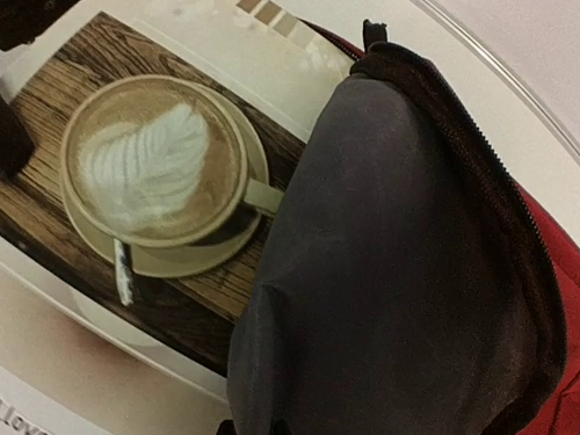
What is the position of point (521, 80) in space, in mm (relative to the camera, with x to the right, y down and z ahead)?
(247, -146, 362)

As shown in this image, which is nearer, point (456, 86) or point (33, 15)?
point (33, 15)

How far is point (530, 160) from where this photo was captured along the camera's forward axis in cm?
32.0

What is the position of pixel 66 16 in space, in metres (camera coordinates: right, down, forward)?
(-0.084, -0.079, 0.124)

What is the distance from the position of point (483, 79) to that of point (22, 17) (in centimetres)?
36.3

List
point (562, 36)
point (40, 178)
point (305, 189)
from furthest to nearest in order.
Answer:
point (562, 36) > point (305, 189) > point (40, 178)

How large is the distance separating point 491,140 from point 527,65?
127mm

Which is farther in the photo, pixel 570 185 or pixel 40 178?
pixel 570 185

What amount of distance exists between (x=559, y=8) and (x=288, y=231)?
1.165 ft

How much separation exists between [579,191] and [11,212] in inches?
17.11

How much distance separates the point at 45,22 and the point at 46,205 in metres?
0.127

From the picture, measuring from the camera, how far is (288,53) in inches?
6.36

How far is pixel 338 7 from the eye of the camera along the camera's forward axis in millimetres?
323

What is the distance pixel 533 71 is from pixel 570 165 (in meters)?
0.105

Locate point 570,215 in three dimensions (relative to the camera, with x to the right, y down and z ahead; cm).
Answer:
(26.5, -0.5, 31.5)

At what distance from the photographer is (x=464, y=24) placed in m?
0.366

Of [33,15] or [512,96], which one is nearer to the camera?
[33,15]

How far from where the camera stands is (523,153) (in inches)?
12.59

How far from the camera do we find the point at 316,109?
15.9 cm

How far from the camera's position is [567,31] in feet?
0.949

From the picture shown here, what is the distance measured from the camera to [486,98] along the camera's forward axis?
12.89 inches

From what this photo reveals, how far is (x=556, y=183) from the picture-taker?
32.0cm

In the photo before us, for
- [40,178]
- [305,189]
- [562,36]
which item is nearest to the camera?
[40,178]
